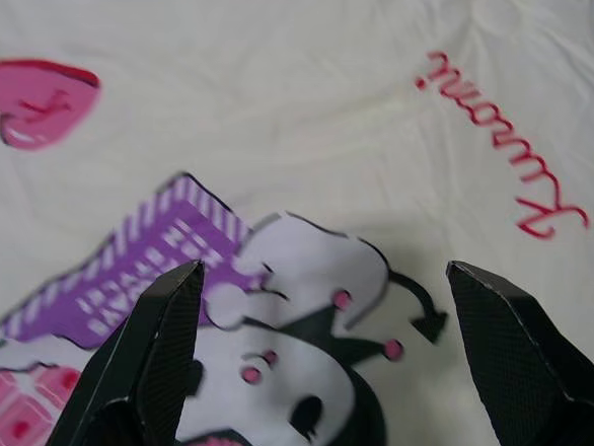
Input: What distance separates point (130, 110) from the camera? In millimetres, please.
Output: 266
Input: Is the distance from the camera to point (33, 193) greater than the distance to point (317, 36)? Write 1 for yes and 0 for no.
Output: 0
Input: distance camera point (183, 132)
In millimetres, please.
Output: 262
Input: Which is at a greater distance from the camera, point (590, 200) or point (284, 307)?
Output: point (590, 200)
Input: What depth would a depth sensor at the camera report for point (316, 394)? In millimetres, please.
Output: 224
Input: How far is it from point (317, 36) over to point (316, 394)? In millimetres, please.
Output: 235
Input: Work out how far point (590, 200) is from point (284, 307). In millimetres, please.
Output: 219
